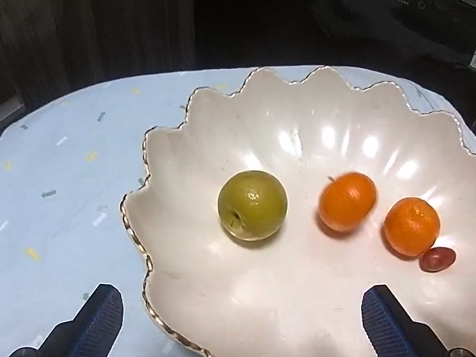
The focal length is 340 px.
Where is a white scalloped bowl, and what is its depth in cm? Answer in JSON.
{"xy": [271, 310], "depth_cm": 20.8}
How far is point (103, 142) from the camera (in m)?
0.31
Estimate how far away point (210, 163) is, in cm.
26.1
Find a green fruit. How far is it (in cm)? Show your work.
Pixel: (253, 204)
Edges: (217, 205), (287, 205)
Size in the image = 287 - 217 = 70 px
Real size: about 4.6 cm
Distance from the camera = focal length * real size / size in the image = 340 * 4.6 / 70 = 22.3 cm
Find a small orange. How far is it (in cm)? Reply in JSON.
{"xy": [411, 226], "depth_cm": 21.5}
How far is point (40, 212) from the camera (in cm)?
25.3
